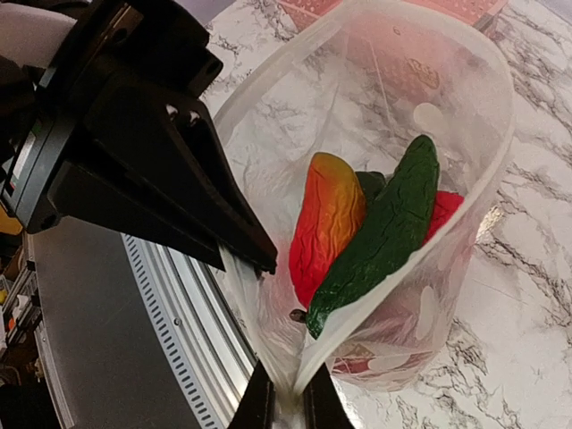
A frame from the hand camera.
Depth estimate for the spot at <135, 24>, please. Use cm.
The depth is 8.0 centimeters.
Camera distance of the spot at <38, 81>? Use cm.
That's 7.8 centimeters.
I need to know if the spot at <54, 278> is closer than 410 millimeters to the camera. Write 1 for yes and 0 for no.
0
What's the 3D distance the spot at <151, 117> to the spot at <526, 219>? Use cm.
About 36.7 centimeters.
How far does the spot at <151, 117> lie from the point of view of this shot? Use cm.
About 7.8 centimeters.
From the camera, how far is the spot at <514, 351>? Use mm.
It's roughly 237 millimeters from the lens.
